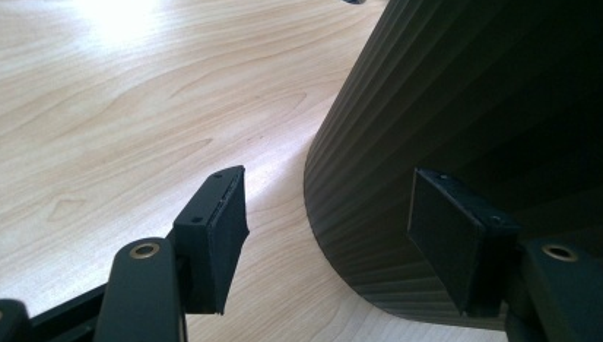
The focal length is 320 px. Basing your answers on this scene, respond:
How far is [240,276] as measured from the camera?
0.682 feet

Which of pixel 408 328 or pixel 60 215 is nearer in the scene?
pixel 60 215

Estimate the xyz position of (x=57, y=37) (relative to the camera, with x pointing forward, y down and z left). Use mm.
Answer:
(238, -102, 186)

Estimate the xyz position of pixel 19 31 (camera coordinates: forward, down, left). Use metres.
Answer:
(0.231, -0.103, 0.209)

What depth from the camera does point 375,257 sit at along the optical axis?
0.181 metres

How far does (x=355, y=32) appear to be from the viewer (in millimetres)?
346

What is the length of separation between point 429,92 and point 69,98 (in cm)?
23.8

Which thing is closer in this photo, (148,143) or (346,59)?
(148,143)

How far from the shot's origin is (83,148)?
0.690 ft

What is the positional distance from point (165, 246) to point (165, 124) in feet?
0.618

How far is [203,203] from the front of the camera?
80mm

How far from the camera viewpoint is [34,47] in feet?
0.750

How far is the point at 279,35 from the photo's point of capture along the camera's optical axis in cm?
30.9

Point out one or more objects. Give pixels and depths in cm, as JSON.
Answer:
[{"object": "ribbed wall", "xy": [429, 142], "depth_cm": 10.6}]

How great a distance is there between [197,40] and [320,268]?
0.218 meters

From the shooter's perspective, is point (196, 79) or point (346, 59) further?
point (346, 59)

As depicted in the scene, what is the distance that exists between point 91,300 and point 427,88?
11.6cm

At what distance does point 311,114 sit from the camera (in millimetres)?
281
